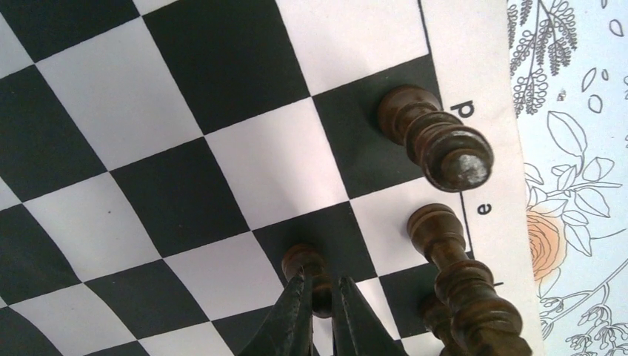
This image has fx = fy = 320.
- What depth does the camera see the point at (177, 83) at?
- Roughly 9.7 cm.
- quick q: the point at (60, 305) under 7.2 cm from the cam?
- no
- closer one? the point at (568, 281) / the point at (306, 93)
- The point at (306, 93).
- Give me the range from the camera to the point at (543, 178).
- I'd estimate 11.0 cm.
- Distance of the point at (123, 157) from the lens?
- Around 10.7 cm.
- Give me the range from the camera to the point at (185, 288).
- 12.9 cm from the camera.
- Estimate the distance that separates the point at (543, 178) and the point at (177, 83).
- ~12.5 cm
